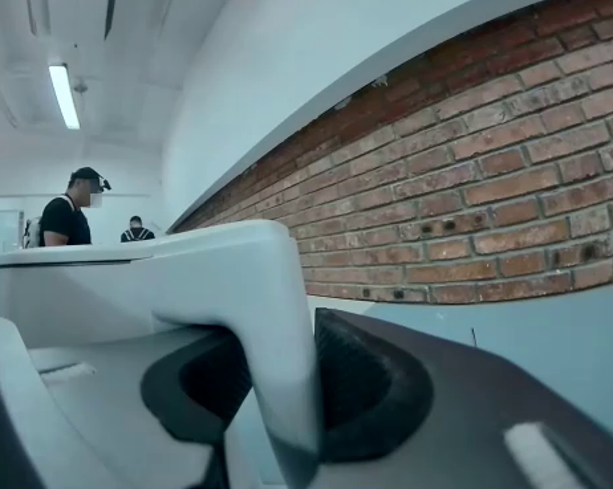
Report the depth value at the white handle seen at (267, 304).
Approximately 7.5 centimetres.
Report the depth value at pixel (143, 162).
Approximately 275.5 centimetres.
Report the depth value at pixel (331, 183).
Approximately 69.1 centimetres.
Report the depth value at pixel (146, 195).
Approximately 282.3 centimetres.
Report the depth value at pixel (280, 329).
Approximately 7.6 centimetres.
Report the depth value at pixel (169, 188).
Approximately 233.3 centimetres.
